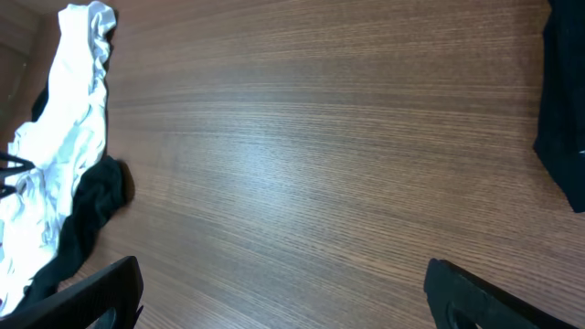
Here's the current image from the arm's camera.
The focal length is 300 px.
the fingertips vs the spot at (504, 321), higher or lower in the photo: higher
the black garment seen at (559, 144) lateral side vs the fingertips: right
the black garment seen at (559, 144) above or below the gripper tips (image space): above
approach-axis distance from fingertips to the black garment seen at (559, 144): 11.6cm
